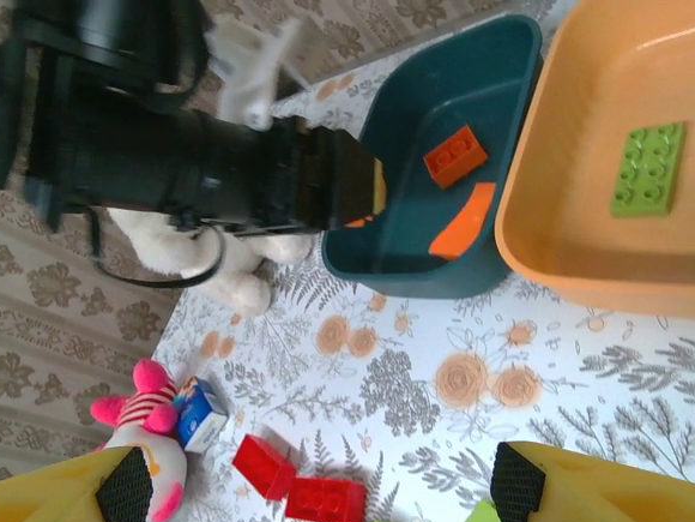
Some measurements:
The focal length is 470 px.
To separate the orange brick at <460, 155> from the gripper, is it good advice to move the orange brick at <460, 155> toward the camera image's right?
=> yes
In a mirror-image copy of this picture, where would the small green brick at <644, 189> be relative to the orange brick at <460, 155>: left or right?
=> left
